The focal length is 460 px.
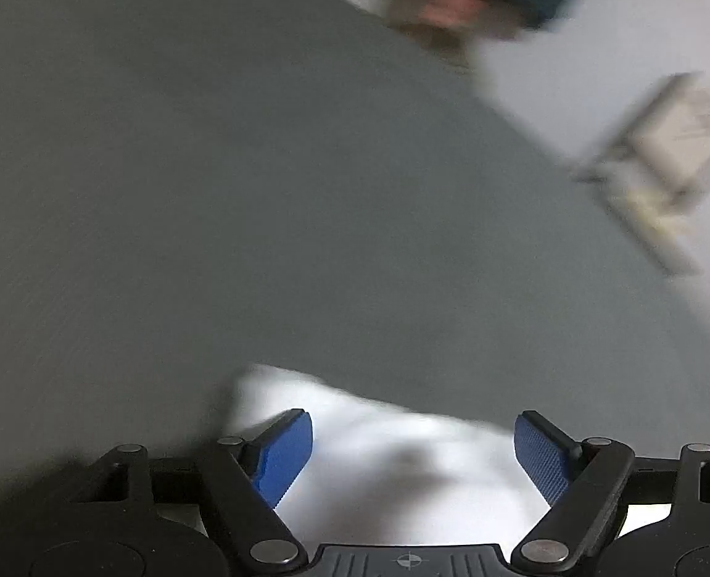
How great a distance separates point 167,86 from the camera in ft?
1.084

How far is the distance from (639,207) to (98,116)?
1.595m

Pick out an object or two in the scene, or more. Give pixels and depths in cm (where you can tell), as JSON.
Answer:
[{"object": "grey bed sheet", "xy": [224, 189], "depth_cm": 29.4}, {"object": "pale bedside cabinet", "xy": [675, 158], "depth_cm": 147.3}, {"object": "white garment", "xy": [409, 473]}]

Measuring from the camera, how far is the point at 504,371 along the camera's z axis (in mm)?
318

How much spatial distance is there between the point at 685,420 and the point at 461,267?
1.142 ft

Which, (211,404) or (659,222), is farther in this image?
(659,222)

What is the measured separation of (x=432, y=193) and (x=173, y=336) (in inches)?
11.36

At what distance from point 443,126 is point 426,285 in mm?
302

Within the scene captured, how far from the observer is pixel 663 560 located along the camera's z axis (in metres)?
0.048

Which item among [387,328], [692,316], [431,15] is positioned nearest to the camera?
[387,328]

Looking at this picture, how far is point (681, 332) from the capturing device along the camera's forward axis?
1.929ft

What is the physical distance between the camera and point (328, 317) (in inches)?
10.67

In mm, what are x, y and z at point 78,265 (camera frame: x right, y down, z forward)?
(-142, -14, 208)

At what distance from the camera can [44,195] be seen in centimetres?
21.8

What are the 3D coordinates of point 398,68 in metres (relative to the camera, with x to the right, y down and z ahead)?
(0.057, -0.322, 0.626)

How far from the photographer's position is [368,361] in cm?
26.3

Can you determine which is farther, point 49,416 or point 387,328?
point 387,328

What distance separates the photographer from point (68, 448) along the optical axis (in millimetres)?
157
